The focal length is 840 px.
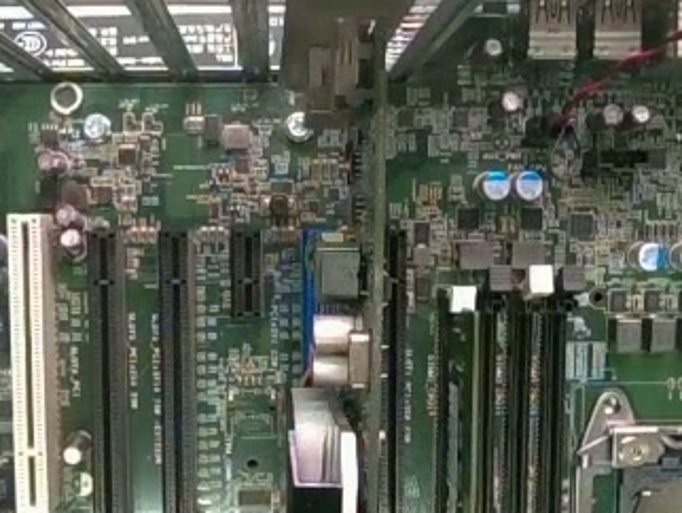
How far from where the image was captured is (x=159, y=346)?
0.241 meters

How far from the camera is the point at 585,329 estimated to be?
0.251 m

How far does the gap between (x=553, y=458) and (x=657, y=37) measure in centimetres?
12.3

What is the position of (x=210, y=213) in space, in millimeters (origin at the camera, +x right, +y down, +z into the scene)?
(-38, -13, 242)

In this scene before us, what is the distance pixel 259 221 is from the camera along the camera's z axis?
0.244m

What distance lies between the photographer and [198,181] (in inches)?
9.51

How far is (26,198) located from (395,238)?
107mm

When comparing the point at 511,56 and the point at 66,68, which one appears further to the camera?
the point at 511,56

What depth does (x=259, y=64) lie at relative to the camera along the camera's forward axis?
0.226 meters

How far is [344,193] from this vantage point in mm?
245

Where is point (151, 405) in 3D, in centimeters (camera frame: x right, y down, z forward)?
(-5.6, 4.4, 24.1)

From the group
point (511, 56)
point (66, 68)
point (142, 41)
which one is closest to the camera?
point (142, 41)

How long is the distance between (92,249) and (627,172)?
6.18 inches

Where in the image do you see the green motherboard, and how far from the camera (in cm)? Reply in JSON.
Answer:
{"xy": [206, 181], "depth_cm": 24.2}

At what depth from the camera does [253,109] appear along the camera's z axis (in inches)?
9.55

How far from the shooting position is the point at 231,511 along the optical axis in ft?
0.802

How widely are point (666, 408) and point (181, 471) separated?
14.6 cm

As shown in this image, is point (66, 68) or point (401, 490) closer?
point (66, 68)

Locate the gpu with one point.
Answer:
(322,488)
